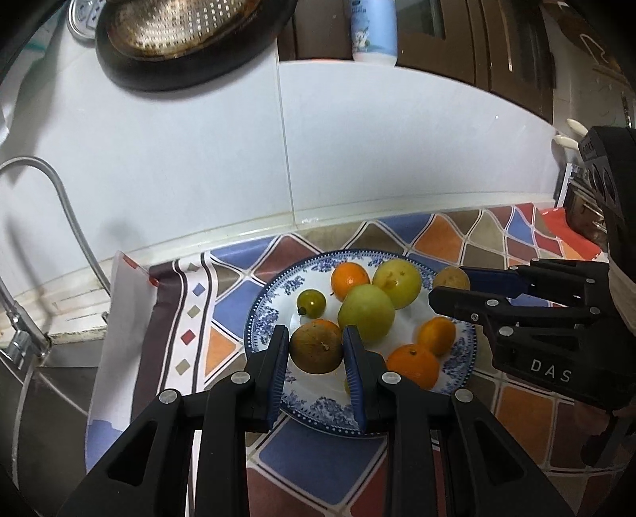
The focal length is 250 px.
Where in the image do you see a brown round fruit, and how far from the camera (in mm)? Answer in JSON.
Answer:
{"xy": [315, 348], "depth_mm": 113}

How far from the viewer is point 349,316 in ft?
0.62

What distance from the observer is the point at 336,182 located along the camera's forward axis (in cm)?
28.7

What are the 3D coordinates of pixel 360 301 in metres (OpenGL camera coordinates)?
(0.036, -0.025, -0.189)

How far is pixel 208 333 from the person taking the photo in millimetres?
228

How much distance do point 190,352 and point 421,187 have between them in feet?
1.18

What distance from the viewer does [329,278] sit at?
0.896ft

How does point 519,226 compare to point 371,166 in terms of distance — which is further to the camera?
point 519,226

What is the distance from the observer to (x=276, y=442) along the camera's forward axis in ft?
0.47

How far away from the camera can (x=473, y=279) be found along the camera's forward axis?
0.472ft

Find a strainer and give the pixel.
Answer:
[179,31]

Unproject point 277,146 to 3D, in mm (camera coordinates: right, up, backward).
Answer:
(-41, 136, -244)

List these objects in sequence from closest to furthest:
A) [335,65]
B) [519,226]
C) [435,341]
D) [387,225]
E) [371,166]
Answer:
[435,341]
[335,65]
[371,166]
[387,225]
[519,226]

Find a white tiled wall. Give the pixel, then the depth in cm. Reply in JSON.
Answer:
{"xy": [357, 151], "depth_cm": 26.8}

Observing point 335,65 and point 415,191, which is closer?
point 335,65

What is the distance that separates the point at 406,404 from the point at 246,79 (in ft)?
0.94

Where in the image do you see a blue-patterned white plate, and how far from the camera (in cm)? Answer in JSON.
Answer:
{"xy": [265, 318], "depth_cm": 22.7}

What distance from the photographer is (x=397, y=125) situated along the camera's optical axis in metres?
0.26

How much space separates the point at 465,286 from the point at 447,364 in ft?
0.24

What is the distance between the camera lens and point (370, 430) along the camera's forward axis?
0.221 ft

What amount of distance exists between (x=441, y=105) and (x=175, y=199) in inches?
14.38
